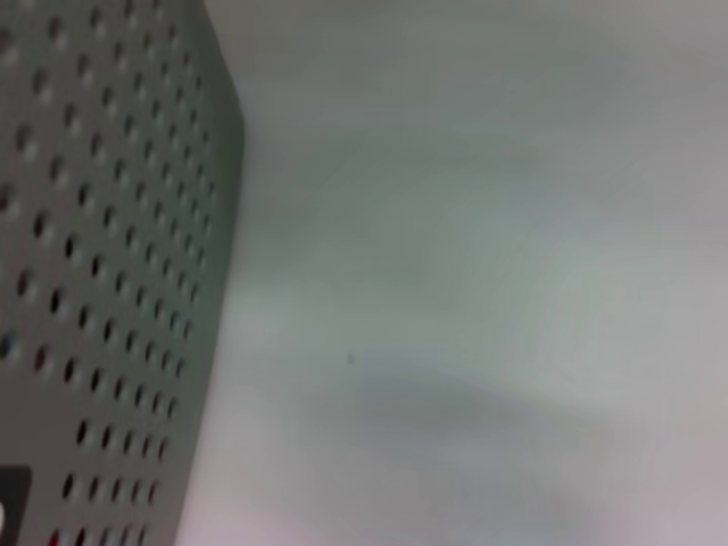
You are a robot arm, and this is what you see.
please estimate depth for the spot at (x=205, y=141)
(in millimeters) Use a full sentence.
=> Relative to the camera, the spot at (x=205, y=141) sits at a depth of 188mm.
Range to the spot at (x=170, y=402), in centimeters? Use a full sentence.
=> The distance between the lens and the spot at (x=170, y=402) is 17.3cm.
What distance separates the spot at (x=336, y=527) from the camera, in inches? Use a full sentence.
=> The depth of the spot at (x=336, y=527) is 7.8in.
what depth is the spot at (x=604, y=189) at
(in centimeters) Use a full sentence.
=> The spot at (x=604, y=189) has a depth from the camera of 22.3cm.
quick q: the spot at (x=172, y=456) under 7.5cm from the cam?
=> No
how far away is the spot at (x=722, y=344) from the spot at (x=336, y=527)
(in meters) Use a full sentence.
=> Taking depth into account, the spot at (x=336, y=527) and the spot at (x=722, y=344) are 0.124m apart.
